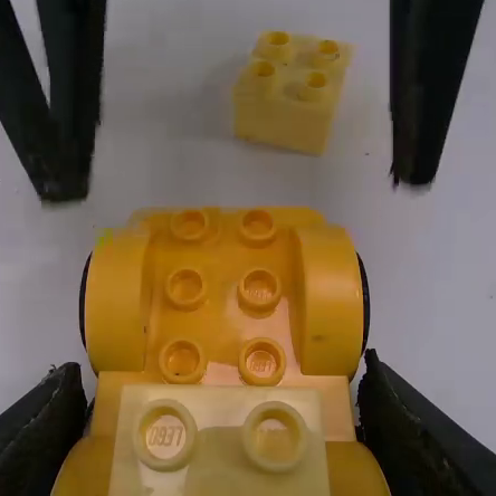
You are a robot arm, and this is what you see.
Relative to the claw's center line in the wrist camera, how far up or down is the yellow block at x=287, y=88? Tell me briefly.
Target offset 5.3 cm up.
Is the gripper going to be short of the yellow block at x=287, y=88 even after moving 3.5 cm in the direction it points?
yes
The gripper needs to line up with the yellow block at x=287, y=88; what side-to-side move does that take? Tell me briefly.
2.3 cm right.
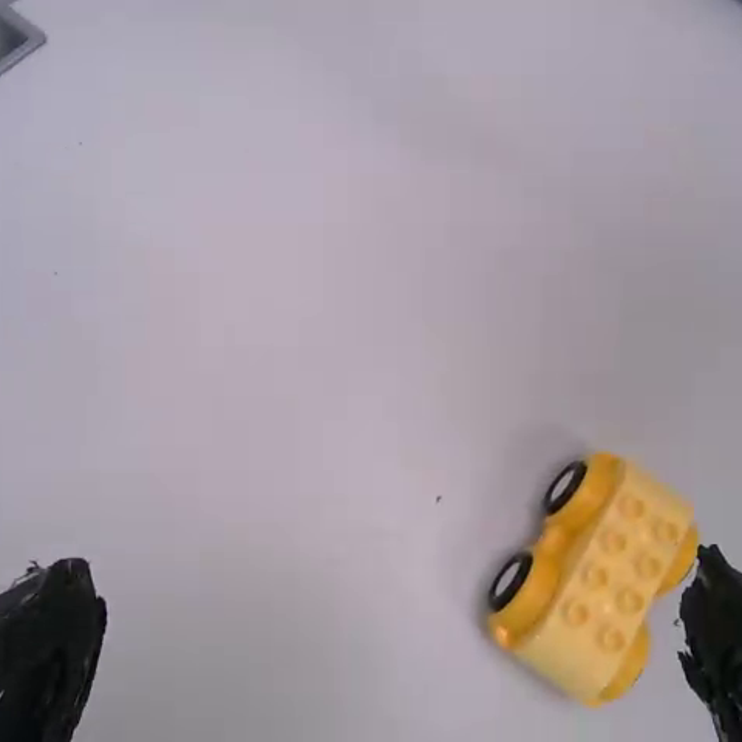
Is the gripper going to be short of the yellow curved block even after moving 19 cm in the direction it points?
no
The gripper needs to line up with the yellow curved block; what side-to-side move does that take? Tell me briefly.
9.0 cm right.
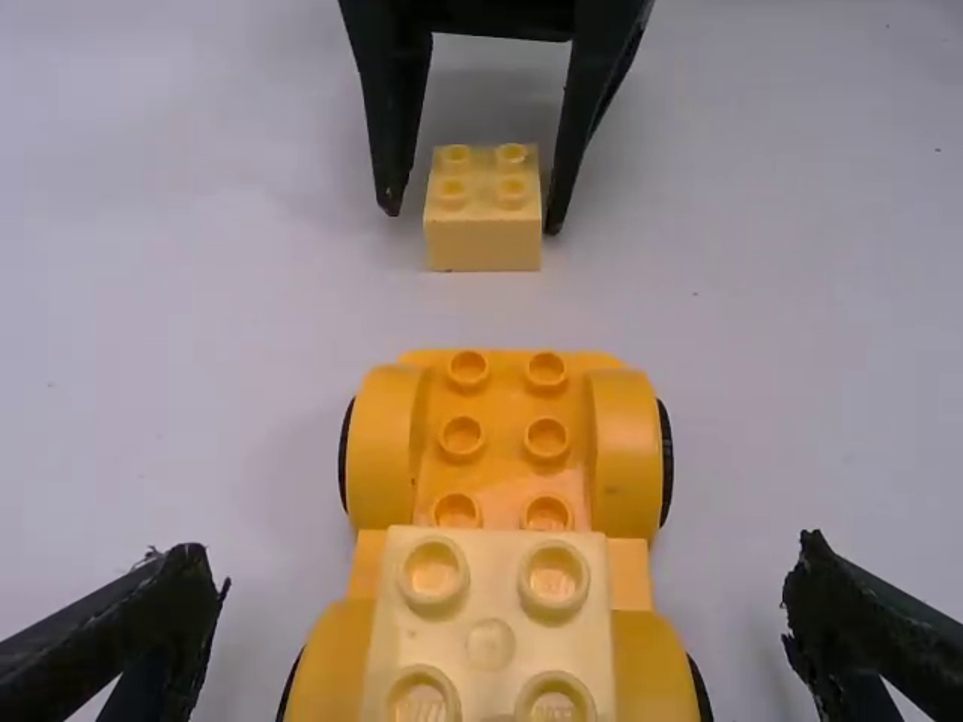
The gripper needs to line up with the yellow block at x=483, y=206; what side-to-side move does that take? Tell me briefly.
0.3 cm left.
